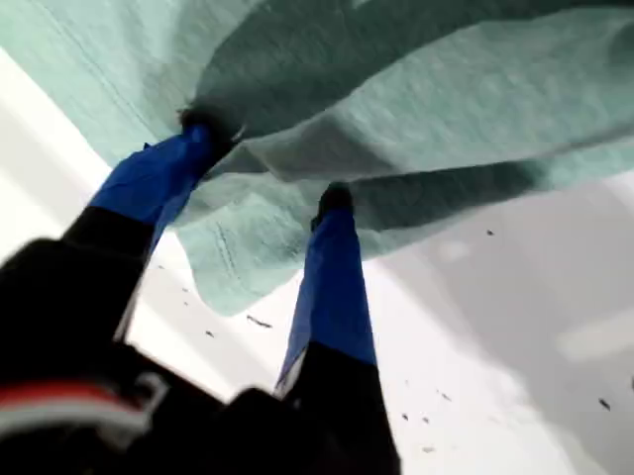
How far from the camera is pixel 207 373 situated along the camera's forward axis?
262mm

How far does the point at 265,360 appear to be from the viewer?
23.2 centimetres

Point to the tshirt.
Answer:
(475, 119)

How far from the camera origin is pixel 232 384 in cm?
26.1

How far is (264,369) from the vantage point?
23.8cm
